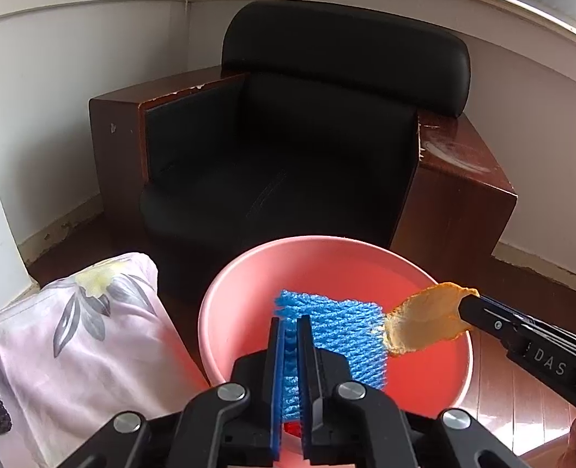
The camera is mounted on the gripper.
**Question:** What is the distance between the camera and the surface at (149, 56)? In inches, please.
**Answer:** 45.8 in.

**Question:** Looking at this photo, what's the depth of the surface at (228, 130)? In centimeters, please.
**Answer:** 99.0 cm.

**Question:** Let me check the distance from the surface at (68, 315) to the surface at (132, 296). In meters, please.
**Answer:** 0.066 m.

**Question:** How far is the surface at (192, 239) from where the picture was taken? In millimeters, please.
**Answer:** 673 mm.

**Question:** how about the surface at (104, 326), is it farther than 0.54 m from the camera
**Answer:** No.

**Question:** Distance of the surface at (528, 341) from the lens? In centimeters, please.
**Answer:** 12.4 cm.

